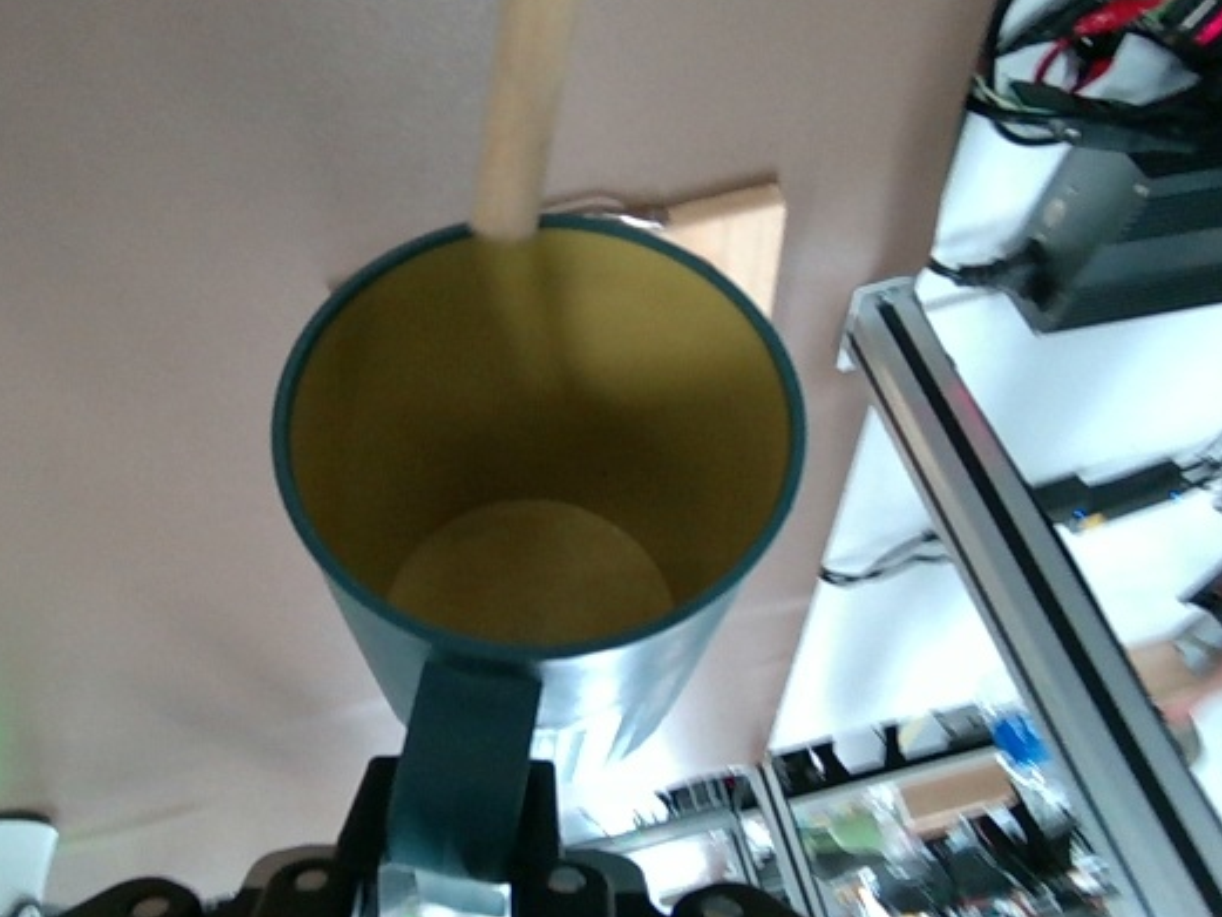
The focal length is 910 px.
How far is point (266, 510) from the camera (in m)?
0.63
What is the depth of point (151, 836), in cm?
123.5
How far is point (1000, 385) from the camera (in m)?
0.70
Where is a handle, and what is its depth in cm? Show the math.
Pixel: (547, 45)
Edges: (493, 74), (559, 87)
Size in the image = √((559 − 493)² + (87 − 74)²) = 67 px
Physical size ≈ 1.0 cm
Distance = focal length × physical size / size in the image = 910 × 1.0 / 67 = 13.6 cm
